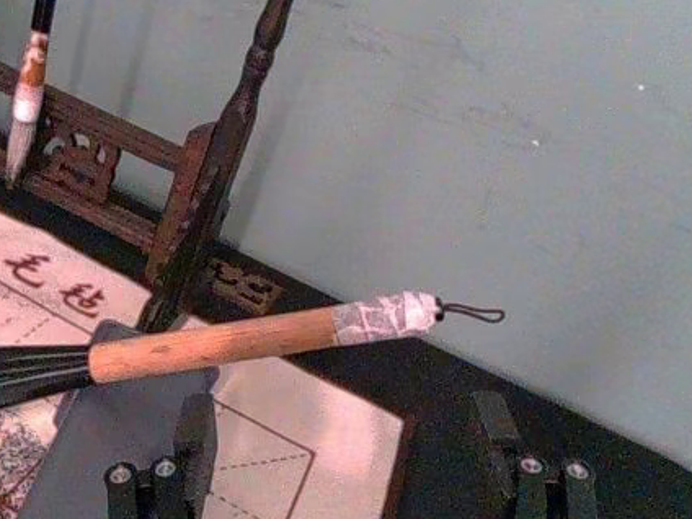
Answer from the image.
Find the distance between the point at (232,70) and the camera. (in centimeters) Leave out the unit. 41.3
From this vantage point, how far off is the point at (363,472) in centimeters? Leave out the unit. 32.6
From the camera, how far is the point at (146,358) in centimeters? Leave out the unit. 21.0
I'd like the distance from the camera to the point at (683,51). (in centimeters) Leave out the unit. 34.9
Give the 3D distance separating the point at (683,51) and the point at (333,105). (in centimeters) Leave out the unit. 20.1
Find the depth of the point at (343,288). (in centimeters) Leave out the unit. 46.3
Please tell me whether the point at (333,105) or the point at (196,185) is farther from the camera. point at (333,105)
